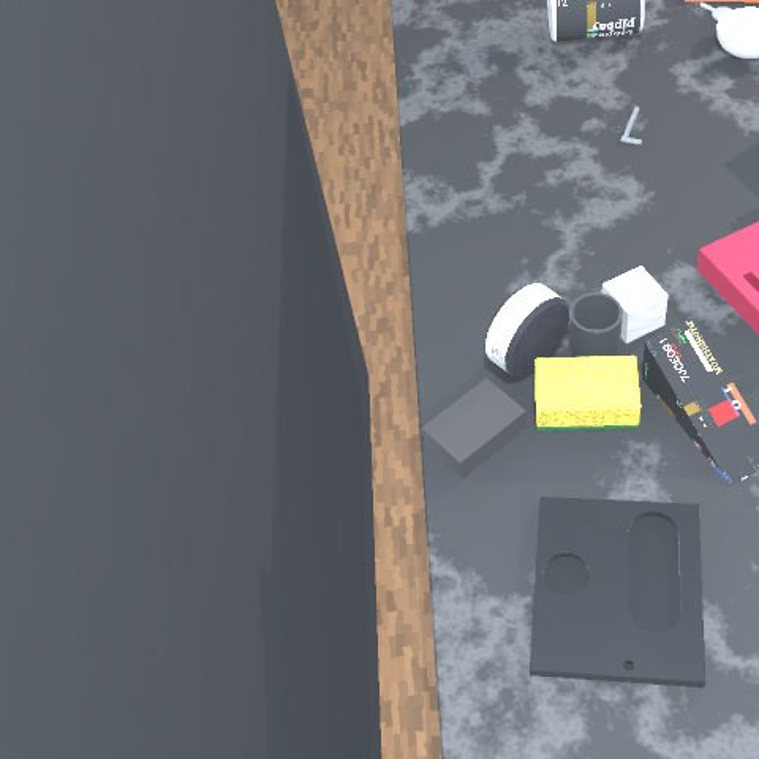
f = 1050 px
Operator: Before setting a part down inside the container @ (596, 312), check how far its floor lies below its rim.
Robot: ~5 centimeters
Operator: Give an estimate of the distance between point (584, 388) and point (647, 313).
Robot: ~11 centimeters
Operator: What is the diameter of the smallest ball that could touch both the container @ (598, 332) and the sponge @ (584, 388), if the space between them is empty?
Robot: ~1 centimeter
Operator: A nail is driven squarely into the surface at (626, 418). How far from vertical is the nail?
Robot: ~90°
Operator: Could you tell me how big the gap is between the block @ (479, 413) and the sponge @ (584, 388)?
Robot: ~1 centimeter
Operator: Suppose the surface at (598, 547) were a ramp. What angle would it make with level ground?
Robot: ~0°
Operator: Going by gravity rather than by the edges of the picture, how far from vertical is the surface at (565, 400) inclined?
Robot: ~88°
